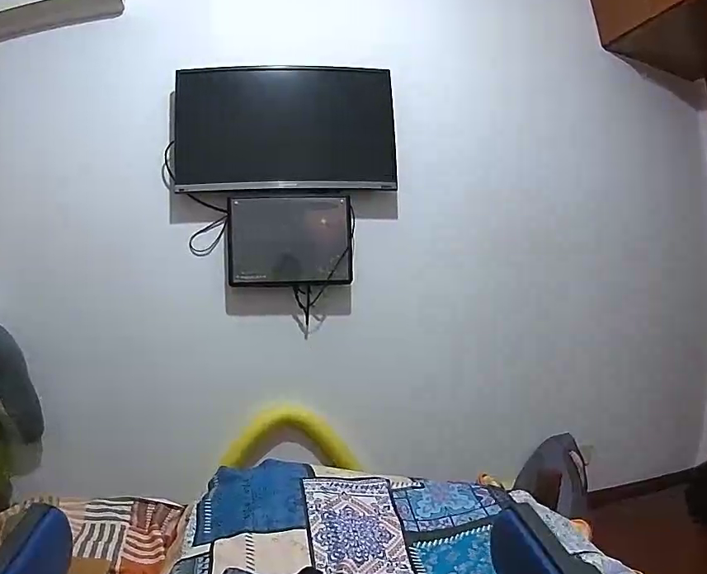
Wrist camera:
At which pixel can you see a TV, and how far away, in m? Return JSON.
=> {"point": [284, 130], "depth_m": 1.61}
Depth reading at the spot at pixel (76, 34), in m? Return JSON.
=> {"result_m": 1.53}
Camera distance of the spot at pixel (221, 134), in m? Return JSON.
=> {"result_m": 1.57}
